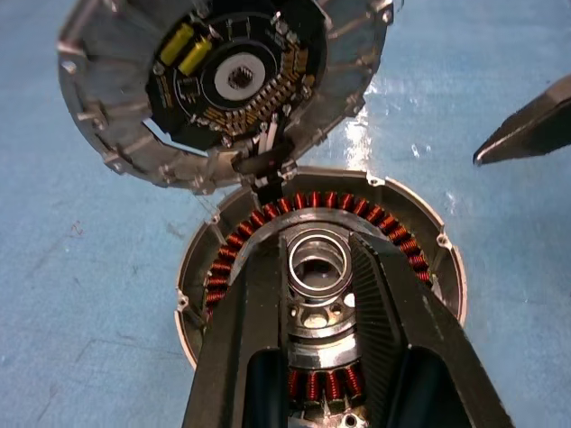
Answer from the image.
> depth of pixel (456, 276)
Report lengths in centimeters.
11.6 centimeters.
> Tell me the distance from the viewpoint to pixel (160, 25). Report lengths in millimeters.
82 millimeters.
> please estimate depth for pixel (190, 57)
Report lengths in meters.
0.092 meters.
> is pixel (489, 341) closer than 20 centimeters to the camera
Yes.
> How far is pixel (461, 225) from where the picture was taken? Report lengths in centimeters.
16.3 centimeters.
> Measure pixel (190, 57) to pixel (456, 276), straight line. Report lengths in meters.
0.104 meters.
